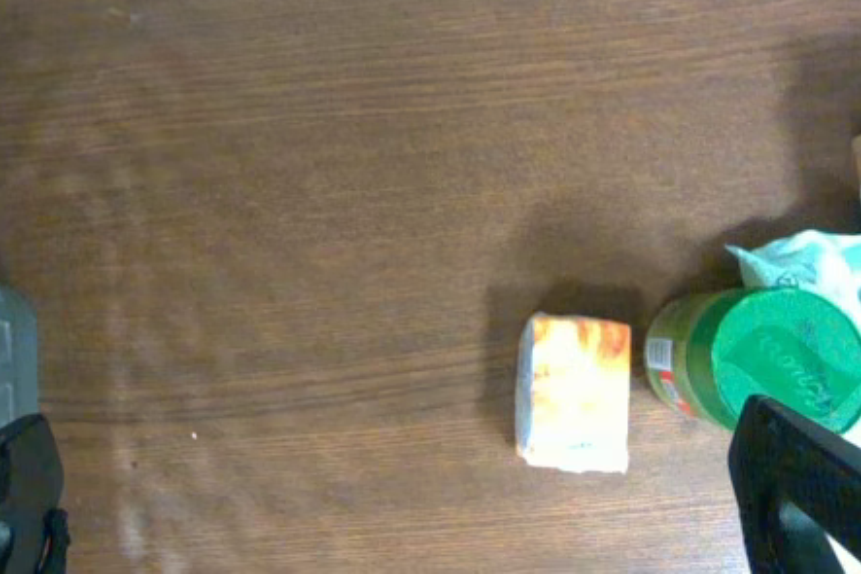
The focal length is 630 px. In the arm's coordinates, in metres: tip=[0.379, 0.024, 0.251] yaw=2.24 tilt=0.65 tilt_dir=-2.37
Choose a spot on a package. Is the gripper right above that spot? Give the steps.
Package: at (576, 347)
Spot straight below the gripper: (413, 376)
Error right in the image ~ 0.083 m
Error up in the image ~ 0.017 m
Image right, in the arm's axes = (cos(yaw), sin(yaw)) = (cos(2.24), sin(2.24)) = (-0.620, 0.784)
Image up, in the arm's axes = (-sin(yaw), cos(yaw)) = (-0.784, -0.620)
Move = error right * image right + error up * image up = 0.083 * (-0.620, 0.784) + 0.017 * (-0.784, -0.620) = (-0.065, 0.055) m
New position = tip + move = (0.379, 0.024) + (-0.065, 0.055) = (0.314, 0.079) m
Distance to move = sqrt((-0.065)**2 + 0.055**2) = 0.085 m
Lined up (within 0.02 m)? 0.085 >= 0.02, so no
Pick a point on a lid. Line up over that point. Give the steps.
Lid: at (788, 341)
Spot straight below the gripper: (413, 376)
Error right in the image ~ 0.160 m
Error up in the image ~ 0.020 m
Image right, in the arm's axes = (cos(yaw), sin(yaw)) = (cos(2.24), sin(2.24)) = (-0.620, 0.784)
Image up, in the arm's axes = (-sin(yaw), cos(yaw)) = (-0.784, -0.620)
Move = error right * image right + error up * image up = 0.160 * (-0.620, 0.784) + 0.020 * (-0.784, -0.620) = (-0.115, 0.113) m
New position = tip + move = (0.379, 0.024) + (-0.115, 0.113) = (0.264, 0.137) m
Distance to move = sqrt((-0.115)**2 + 0.113**2) = 0.161 m
Lined up to begin with (within 0.02 m)? 0.161 >= 0.02, so no
